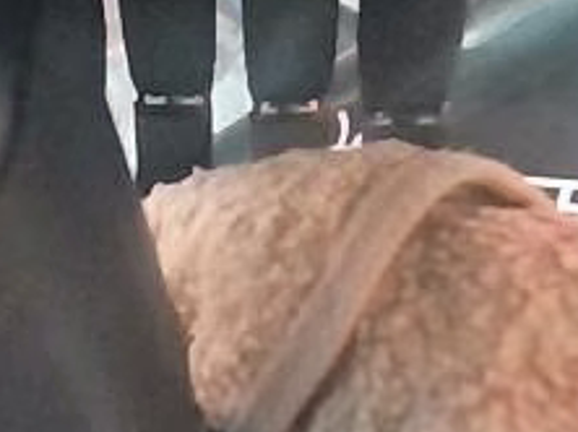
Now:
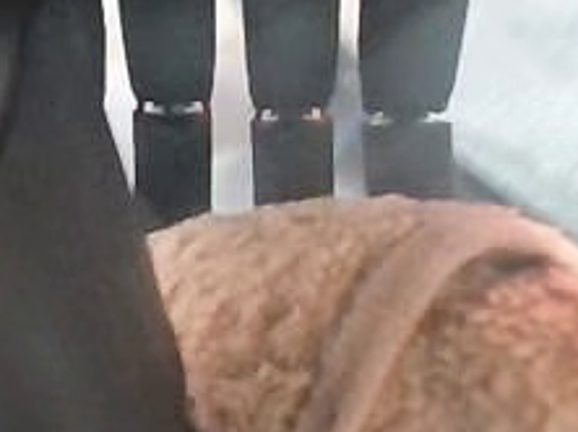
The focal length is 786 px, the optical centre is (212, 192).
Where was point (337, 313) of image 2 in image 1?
moved
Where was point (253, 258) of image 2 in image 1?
moved
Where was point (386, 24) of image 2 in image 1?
on the gripper
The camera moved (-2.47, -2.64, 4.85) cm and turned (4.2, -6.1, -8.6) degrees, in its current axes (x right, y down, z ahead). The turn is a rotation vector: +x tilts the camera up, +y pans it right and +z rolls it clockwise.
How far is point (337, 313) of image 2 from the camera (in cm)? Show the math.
Match in image 1: it moved, so can't triangulate
Depth ≈ 7.6 cm
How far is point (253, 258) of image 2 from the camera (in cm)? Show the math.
Match in image 1: it moved, so can't triangulate
Depth ≈ 8.4 cm
